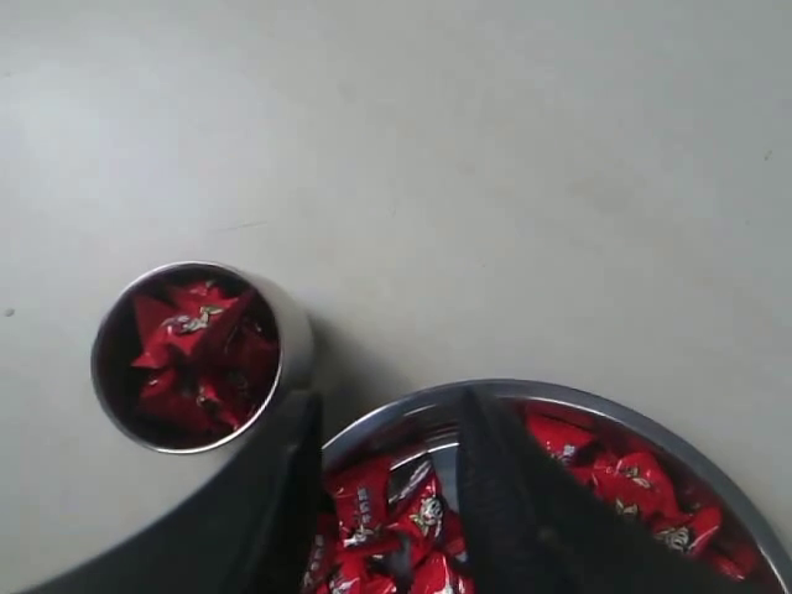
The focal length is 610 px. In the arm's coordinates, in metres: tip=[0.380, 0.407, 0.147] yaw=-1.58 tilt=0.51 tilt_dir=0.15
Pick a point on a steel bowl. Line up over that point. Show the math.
Steel bowl: pixel (411, 427)
Where the gripper would land: (413, 395)
Offset right in the image ≈ -0.001 m
Offset up in the image ≈ -0.013 m
Image right, in the arm's axes = (cos(yaw), sin(yaw)) = (cos(-1.58), sin(-1.58)) = (-0.009, -1.000)
Image up, in the arm's axes = (-sin(yaw), cos(yaw)) = (1.000, -0.009)
Move = offset right × image right + offset up × image up = -0.001 × (-0.009, -1.000) + (-0.013) × (1.000, -0.009) = (-0.013, 0.001) m
New position = tip + move = (0.380, 0.407) + (-0.013, 0.001) = (0.367, 0.408) m
Length of the move = √((-0.013)² + 0.001²) = 0.013 m
Lined up before moving (within 0.02 m)? 0.013 < 0.02, so yes
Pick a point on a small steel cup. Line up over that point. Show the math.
Small steel cup: pixel (116, 345)
Where the gripper would land: (413, 395)
Offset right in the image ≈ -0.102 m
Offset up in the image ≈ 0.018 m
Image right, in the arm's axes = (cos(yaw), sin(yaw)) = (cos(-1.58), sin(-1.58)) = (-0.009, -1.000)
Image up, in the arm's axes = (-sin(yaw), cos(yaw)) = (1.000, -0.009)
Move = offset right × image right + offset up × image up = -0.102 × (-0.009, -1.000) + 0.018 × (1.000, -0.009) = (0.019, 0.102) m
New position = tip + move = (0.380, 0.407) + (0.019, 0.102) = (0.399, 0.509) m
Length of the move = √(0.019² + 0.102²) = 0.104 m
Lined up before moving (within 0.02 m)? 0.104 ≥ 0.02, so no
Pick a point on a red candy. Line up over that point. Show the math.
Red candy: pixel (559, 438)
Where the gripper would land: (413, 395)
Offset right in the image ≈ 0.061 m
Offset up in the image ≈ -0.017 m
Image right, in the arm's axes = (cos(yaw), sin(yaw)) = (cos(-1.58), sin(-1.58)) = (-0.009, -1.000)
Image up, in the arm's axes = (-sin(yaw), cos(yaw)) = (1.000, -0.009)
Move = offset right × image right + offset up × image up = 0.061 × (-0.009, -1.000) + (-0.017) × (1.000, -0.009) = (-0.018, -0.061) m
New position = tip + move = (0.380, 0.407) + (-0.018, -0.061) = (0.362, 0.346) m
Length of the move = √((-0.018)² + (-0.061)²) = 0.064 m
Lined up before moving (within 0.02 m)? 0.064 ≥ 0.02, so no
